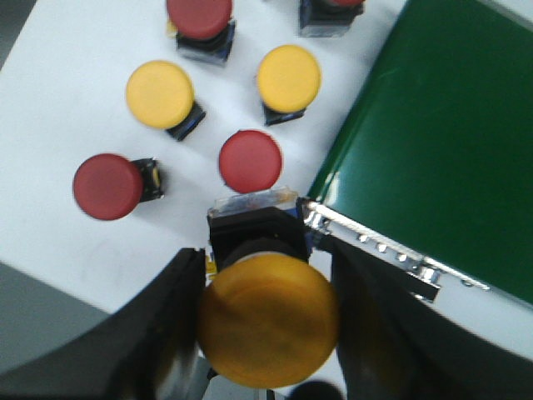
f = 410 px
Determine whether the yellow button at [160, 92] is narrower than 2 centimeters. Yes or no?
No.
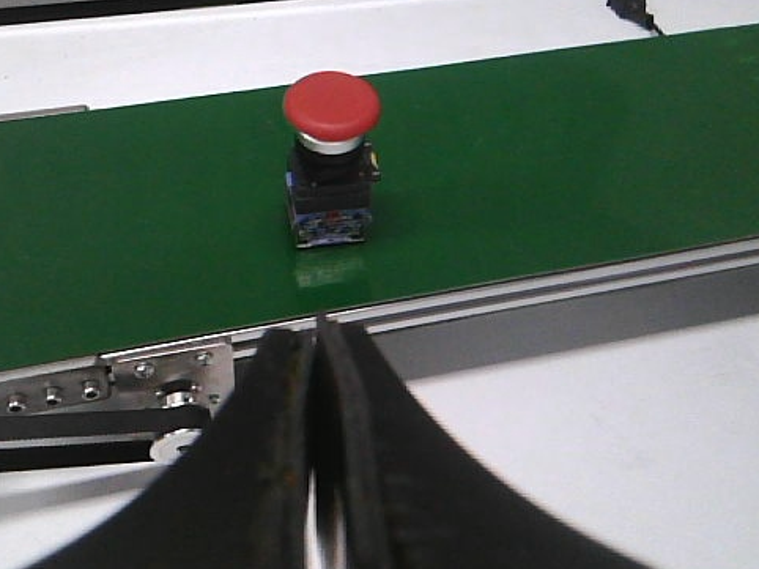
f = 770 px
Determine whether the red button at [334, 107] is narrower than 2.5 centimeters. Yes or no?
No.
